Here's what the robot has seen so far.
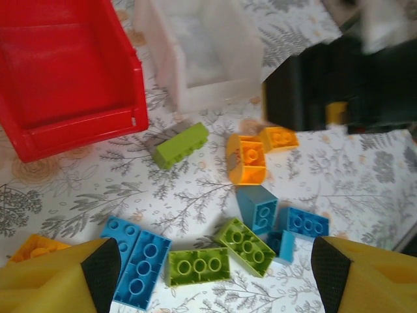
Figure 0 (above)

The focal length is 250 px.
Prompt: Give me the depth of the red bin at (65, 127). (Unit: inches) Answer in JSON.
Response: {"value_in": 9.0}

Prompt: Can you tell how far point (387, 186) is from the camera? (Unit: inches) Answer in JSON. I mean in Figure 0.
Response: {"value_in": 16.8}

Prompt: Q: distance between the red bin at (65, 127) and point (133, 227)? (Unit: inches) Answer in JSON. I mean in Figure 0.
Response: {"value_in": 4.4}

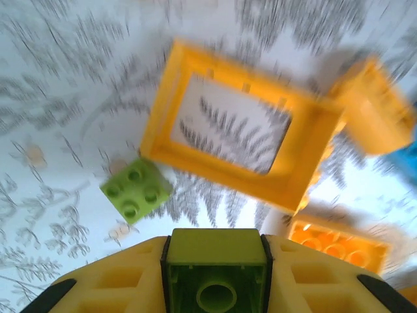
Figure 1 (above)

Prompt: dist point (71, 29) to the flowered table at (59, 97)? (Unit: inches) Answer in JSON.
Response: {"value_in": 1.7}

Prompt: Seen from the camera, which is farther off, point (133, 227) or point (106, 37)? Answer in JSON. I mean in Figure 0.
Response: {"value": "point (106, 37)"}

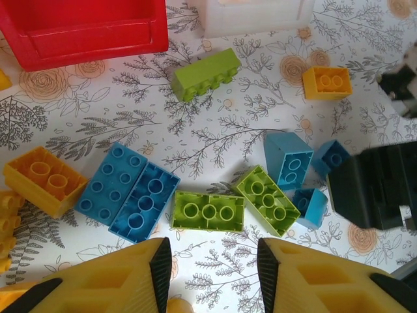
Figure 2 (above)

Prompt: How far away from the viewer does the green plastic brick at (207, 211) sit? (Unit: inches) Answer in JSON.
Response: {"value_in": 8.9}

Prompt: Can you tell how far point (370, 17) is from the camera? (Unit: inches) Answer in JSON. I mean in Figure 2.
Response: {"value_in": 13.5}

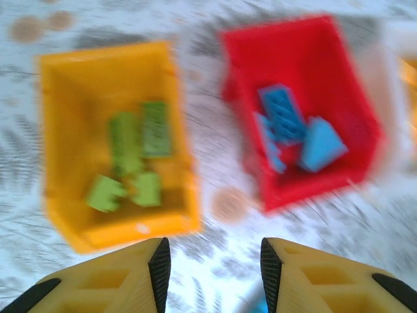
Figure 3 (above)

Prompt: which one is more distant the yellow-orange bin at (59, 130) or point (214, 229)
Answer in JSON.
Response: {"value": "point (214, 229)"}

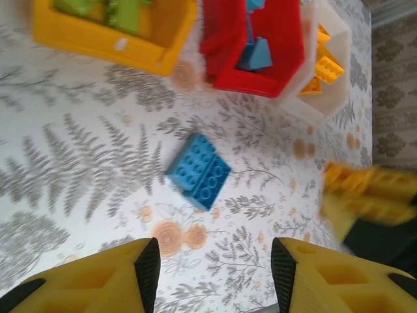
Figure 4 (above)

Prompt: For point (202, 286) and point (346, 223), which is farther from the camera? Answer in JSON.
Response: {"value": "point (202, 286)"}

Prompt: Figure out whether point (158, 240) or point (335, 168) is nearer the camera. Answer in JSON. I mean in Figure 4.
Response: {"value": "point (335, 168)"}

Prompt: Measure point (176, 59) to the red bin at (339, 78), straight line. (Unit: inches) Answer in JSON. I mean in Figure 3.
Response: {"value_in": 7.4}

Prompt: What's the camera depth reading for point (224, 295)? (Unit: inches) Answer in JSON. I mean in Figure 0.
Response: {"value_in": 10.7}

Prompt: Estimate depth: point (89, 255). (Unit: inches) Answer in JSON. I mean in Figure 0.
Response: {"value_in": 3.0}

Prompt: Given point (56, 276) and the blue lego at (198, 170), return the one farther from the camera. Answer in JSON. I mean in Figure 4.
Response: {"value": "blue lego at (198, 170)"}

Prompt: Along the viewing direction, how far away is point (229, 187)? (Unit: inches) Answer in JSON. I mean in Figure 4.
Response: {"value_in": 13.7}

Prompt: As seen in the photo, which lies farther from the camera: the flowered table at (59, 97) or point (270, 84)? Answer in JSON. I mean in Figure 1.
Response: {"value": "flowered table at (59, 97)"}

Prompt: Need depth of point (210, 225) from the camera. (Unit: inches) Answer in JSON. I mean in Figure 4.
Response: {"value_in": 12.9}

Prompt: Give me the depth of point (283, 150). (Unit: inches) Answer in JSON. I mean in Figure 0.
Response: {"value_in": 14.2}

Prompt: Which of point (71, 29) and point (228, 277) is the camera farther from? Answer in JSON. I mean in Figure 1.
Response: {"value": "point (71, 29)"}

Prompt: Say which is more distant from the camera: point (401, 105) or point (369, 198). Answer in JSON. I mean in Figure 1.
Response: {"value": "point (369, 198)"}

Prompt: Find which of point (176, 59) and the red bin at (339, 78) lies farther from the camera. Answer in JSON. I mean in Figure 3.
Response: {"value": "point (176, 59)"}

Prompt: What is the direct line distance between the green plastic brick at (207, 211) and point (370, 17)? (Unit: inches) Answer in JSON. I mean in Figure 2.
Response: {"value_in": 13.7}

